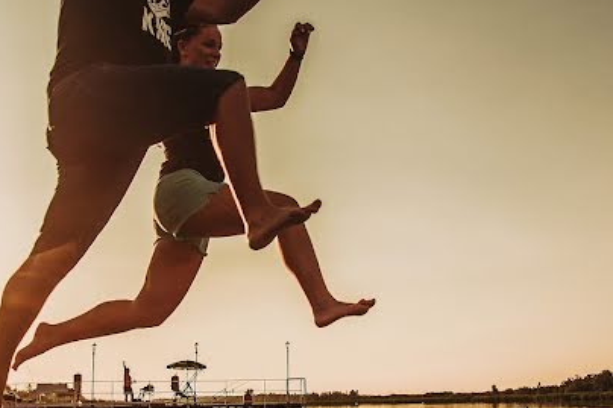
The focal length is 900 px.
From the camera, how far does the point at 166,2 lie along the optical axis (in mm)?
3535

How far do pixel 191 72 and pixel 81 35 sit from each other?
0.53m

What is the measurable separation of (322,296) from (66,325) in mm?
1357

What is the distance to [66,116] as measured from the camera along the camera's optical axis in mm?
3091

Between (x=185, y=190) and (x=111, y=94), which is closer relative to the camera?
(x=111, y=94)

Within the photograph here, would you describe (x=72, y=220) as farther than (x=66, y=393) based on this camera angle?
No

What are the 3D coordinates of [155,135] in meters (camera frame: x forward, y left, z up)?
(3.03, 0.50, 0.22)

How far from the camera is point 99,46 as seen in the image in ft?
10.4

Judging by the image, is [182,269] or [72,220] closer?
[72,220]

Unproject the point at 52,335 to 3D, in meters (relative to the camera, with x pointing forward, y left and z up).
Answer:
(4.18, 1.19, -0.62)

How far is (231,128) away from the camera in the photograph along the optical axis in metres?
3.08

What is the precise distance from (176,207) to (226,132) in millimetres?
721

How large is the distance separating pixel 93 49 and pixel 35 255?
78cm

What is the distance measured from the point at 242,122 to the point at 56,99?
64 centimetres

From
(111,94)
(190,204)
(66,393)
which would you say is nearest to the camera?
(111,94)

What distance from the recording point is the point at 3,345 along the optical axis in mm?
3405

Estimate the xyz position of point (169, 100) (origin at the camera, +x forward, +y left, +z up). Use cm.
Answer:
(293, 44, 33)

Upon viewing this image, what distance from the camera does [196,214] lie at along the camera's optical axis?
12.0 feet

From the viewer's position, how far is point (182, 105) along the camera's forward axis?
294cm

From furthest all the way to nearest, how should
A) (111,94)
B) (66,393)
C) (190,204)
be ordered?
(66,393), (190,204), (111,94)

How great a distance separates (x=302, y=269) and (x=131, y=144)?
0.94 metres

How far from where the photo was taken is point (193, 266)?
13.0 ft

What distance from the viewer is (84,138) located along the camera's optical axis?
310 centimetres
